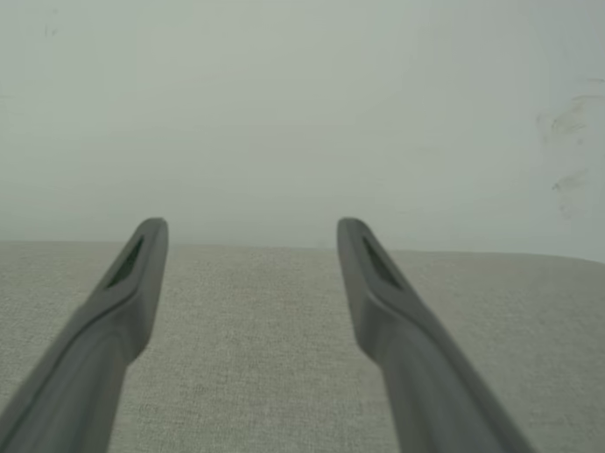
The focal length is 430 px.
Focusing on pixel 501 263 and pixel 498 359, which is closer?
pixel 498 359

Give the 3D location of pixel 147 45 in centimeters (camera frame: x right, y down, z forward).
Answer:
(-22.2, -26.1, 58.0)

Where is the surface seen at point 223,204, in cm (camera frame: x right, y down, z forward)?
(-12.7, -3.7, 67.8)

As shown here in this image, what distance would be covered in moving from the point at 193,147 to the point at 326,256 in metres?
0.29

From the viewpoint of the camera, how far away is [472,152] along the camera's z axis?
638 millimetres

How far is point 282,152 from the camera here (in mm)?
642

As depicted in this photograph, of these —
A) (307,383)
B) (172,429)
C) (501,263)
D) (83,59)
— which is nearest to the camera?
(172,429)

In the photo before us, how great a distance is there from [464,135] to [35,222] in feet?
2.34

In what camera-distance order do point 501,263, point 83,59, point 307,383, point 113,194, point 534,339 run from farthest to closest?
point 113,194, point 83,59, point 501,263, point 534,339, point 307,383

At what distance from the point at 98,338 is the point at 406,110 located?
600 millimetres

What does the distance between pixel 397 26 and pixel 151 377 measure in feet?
1.70

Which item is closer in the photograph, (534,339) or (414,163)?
(534,339)

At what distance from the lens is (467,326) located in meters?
0.37

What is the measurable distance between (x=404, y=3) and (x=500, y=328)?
1.373 feet

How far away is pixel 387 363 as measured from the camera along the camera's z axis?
0.08 m

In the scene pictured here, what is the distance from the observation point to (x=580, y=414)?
292 mm

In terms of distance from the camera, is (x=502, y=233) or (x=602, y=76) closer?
(x=602, y=76)

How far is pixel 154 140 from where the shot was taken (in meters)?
0.64

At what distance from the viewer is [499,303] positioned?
40.2cm

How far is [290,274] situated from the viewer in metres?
0.43

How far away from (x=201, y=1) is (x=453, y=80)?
35.9cm

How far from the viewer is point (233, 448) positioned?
0.822 feet

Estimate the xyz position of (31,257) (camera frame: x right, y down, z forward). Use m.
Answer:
(-0.312, 0.037, 0.456)
